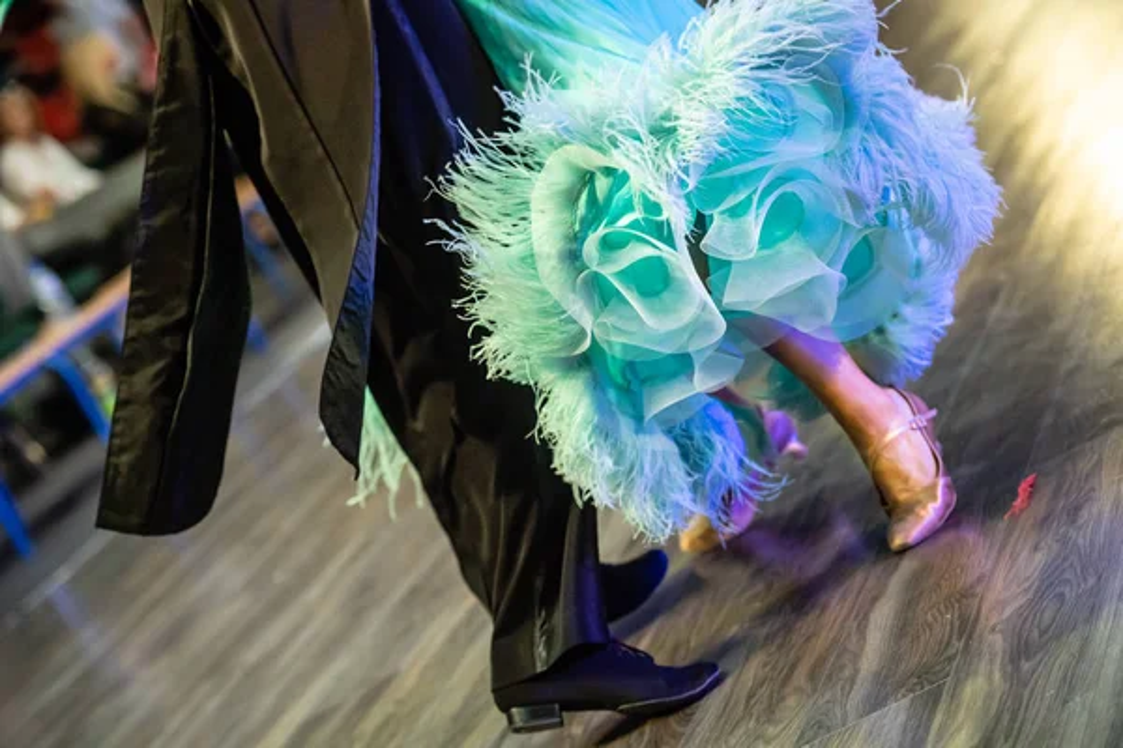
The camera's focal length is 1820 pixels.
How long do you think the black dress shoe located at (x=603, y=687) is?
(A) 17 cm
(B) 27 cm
B
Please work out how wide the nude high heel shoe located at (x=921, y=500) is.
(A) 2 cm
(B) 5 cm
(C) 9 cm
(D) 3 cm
C
